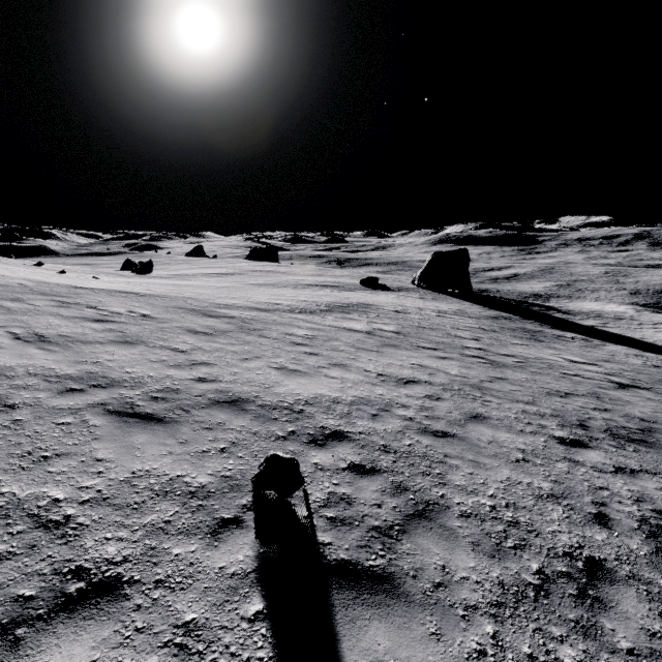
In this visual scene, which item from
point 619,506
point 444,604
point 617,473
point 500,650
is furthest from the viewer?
point 617,473

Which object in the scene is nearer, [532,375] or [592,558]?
[592,558]

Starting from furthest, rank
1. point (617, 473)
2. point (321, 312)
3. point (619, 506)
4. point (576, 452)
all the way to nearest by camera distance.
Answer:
point (321, 312), point (576, 452), point (617, 473), point (619, 506)

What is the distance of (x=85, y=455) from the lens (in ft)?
15.0

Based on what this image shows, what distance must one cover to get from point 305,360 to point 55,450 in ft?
21.5

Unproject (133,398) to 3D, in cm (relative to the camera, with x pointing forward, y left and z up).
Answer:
(625, 372, -128)

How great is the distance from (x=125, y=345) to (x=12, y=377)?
2750 millimetres

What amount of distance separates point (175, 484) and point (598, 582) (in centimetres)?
566

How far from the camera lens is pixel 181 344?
9594 mm

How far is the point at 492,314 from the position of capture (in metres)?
30.9

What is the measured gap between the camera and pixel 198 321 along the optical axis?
41.7ft

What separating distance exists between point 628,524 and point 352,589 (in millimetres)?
4970

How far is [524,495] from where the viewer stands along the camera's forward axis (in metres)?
5.65

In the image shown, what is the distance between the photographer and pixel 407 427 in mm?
7207

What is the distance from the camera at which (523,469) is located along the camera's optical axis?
643cm

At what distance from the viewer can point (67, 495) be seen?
3.91 m

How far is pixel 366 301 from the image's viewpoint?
27766mm

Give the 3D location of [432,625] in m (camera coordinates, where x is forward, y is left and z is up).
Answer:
(3.38, -1.04, -3.01)

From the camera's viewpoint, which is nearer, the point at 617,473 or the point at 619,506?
the point at 619,506

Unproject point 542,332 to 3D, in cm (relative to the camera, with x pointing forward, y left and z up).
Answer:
(2489, -1591, -12)

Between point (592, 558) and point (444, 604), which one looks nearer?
point (444, 604)

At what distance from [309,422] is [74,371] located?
486cm

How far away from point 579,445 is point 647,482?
127 cm
